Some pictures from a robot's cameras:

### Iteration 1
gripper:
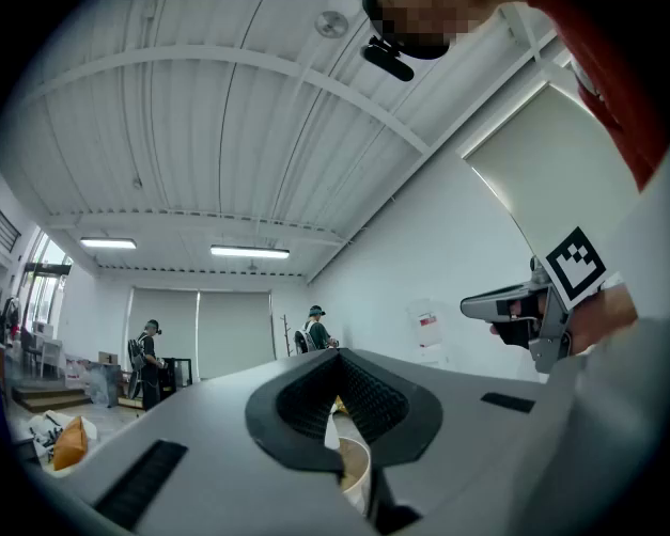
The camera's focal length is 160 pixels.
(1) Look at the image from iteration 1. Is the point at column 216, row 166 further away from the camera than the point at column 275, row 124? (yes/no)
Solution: Yes.
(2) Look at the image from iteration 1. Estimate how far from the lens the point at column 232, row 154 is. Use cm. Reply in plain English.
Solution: About 136 cm from the camera.

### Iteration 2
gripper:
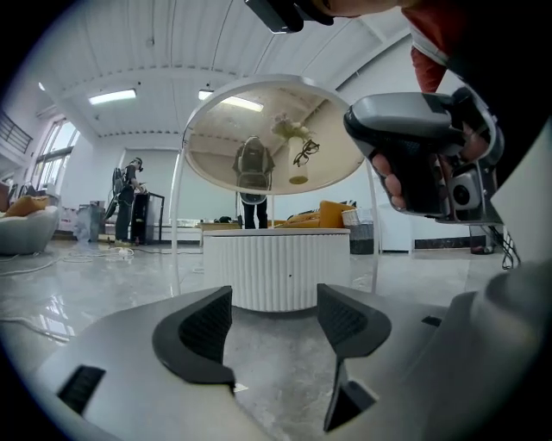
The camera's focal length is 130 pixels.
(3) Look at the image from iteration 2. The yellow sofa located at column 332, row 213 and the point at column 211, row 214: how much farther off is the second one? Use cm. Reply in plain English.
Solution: Roughly 205 cm.
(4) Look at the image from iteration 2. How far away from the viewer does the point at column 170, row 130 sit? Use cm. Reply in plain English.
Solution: 249 cm.
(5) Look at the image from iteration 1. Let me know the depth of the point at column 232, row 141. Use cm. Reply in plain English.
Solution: 123 cm or so.
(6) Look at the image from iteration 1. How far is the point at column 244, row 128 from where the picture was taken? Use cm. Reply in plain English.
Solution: I'd say 115 cm.
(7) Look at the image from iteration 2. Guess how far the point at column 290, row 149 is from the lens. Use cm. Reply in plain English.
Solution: Looks like 36 cm.
